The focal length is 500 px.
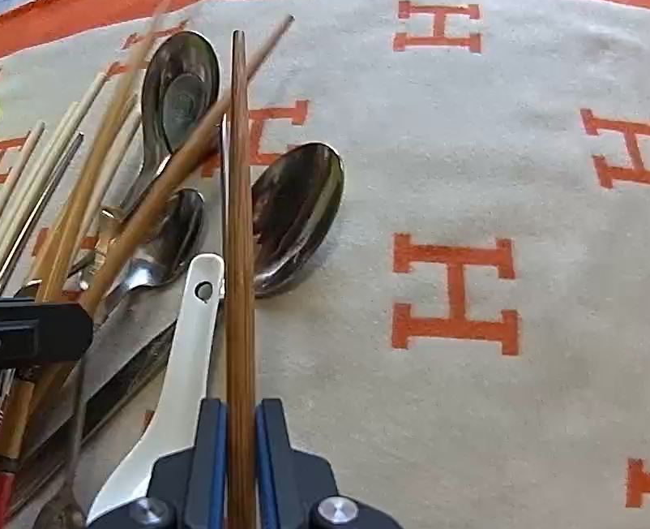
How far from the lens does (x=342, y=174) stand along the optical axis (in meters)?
0.177

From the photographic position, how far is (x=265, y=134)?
0.734 feet

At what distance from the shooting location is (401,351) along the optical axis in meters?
0.169

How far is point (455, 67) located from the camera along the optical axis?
22.4 cm

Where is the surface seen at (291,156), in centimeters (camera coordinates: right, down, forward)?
(-1.2, -4.1, 18.6)

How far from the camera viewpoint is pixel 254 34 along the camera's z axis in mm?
260

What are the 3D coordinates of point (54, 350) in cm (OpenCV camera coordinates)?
(-8.2, 2.6, 13.4)

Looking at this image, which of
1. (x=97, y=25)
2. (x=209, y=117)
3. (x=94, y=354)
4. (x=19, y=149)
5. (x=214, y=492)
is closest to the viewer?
(x=214, y=492)

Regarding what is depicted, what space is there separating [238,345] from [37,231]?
166mm

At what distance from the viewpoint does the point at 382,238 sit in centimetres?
19.0

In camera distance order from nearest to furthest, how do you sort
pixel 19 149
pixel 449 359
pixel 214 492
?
pixel 214 492, pixel 449 359, pixel 19 149

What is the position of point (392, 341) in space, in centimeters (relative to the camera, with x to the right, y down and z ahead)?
(2.4, 2.6, 17.1)

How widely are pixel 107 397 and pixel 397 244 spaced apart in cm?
12.7

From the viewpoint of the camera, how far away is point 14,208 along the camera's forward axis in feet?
0.758

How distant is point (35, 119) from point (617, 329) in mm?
333

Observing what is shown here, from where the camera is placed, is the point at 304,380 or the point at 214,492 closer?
the point at 214,492

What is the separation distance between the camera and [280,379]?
17.1cm

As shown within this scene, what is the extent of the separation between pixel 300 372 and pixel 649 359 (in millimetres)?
130

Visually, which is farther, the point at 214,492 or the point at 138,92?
the point at 138,92

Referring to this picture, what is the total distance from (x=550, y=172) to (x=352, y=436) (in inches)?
5.18

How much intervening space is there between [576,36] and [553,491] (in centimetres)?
22.0

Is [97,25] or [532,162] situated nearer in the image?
[532,162]

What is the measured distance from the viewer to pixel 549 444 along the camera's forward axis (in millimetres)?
145
